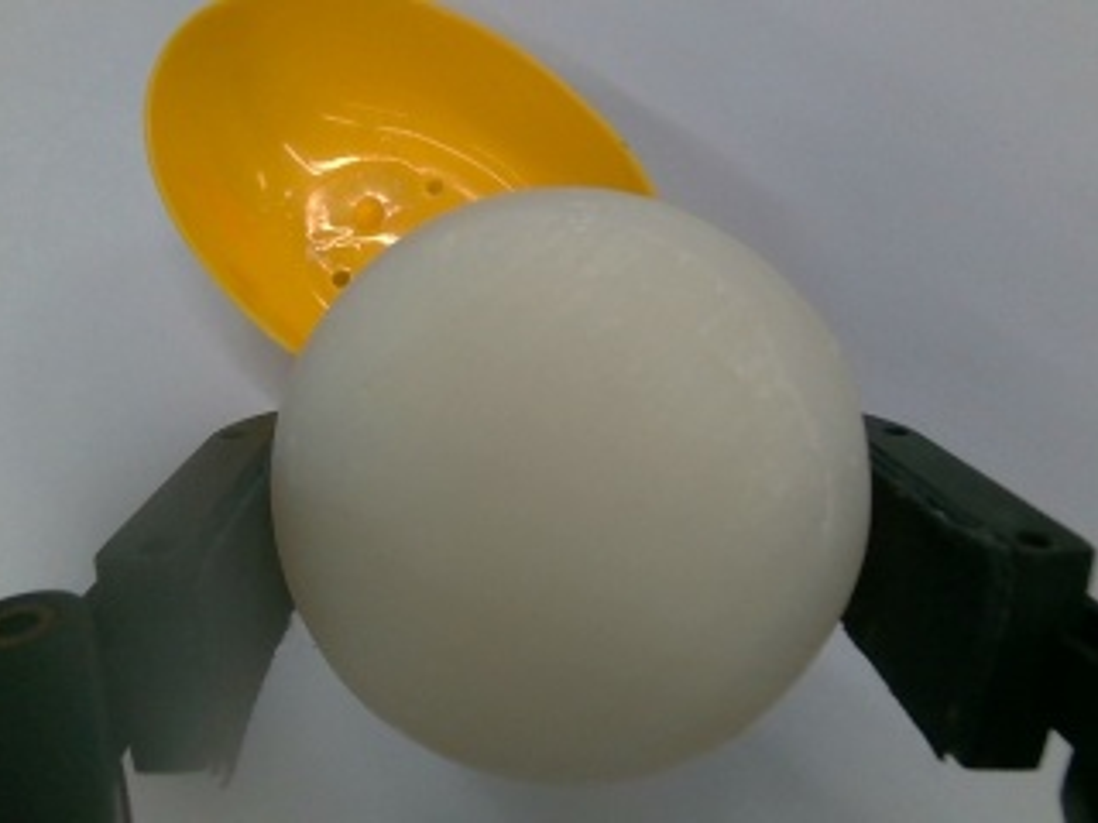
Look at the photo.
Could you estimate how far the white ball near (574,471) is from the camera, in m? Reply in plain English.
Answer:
The estimated depth of the white ball near (574,471) from the camera is 0.070 metres.
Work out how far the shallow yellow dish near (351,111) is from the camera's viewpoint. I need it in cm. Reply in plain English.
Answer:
Relative to the camera, the shallow yellow dish near (351,111) sits at a depth of 18.6 centimetres.
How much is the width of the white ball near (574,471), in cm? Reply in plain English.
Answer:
The estimated width of the white ball near (574,471) is 5.9 centimetres.
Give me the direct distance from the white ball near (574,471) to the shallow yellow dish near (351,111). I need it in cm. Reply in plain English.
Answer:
The distance from the white ball near (574,471) to the shallow yellow dish near (351,111) is 14.8 centimetres.
